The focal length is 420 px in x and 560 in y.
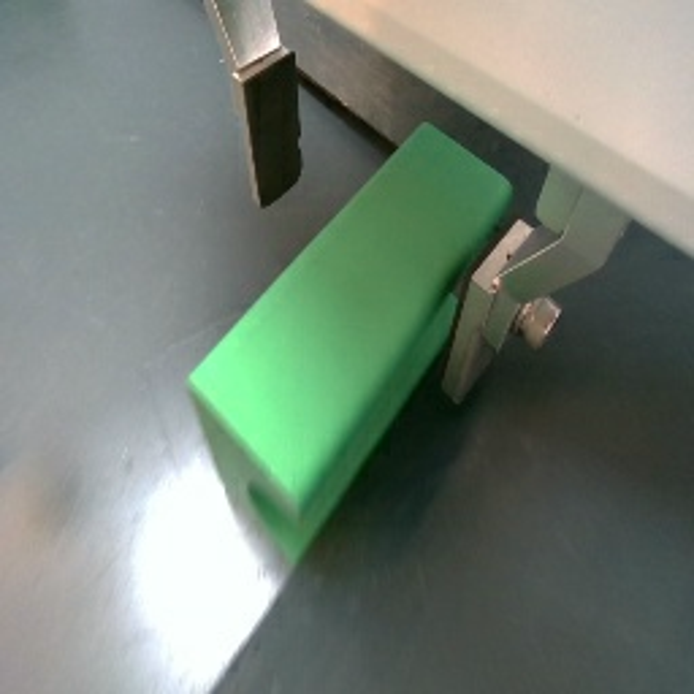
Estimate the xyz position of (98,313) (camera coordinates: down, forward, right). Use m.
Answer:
(-0.010, 0.171, -0.098)

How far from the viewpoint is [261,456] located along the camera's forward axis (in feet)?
0.293

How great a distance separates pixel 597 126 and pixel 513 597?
6.9cm

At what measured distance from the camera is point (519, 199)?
189mm

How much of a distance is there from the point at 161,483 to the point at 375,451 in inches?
2.91

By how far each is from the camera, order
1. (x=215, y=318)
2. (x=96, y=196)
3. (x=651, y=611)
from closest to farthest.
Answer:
(x=651, y=611)
(x=215, y=318)
(x=96, y=196)

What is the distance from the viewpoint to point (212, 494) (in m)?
0.144

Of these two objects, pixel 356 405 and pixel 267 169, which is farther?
pixel 267 169

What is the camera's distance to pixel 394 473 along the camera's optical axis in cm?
13.1

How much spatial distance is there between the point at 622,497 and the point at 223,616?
0.364ft

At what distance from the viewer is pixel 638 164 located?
60 mm

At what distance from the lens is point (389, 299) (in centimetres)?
11.0

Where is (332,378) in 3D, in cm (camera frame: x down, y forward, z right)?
(0.5, 9.9, -0.2)

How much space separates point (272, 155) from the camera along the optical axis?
6.13 inches

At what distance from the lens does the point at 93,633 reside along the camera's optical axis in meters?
0.125

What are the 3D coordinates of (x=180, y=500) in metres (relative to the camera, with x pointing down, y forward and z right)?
(0.039, 0.143, -0.054)

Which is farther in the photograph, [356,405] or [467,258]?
[467,258]

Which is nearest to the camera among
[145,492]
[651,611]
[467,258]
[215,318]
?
[651,611]

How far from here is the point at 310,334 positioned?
0.339ft

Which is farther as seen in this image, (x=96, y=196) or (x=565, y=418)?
(x=96, y=196)

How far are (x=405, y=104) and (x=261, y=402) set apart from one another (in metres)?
0.160

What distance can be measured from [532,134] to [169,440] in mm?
134

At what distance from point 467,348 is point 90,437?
0.427 ft
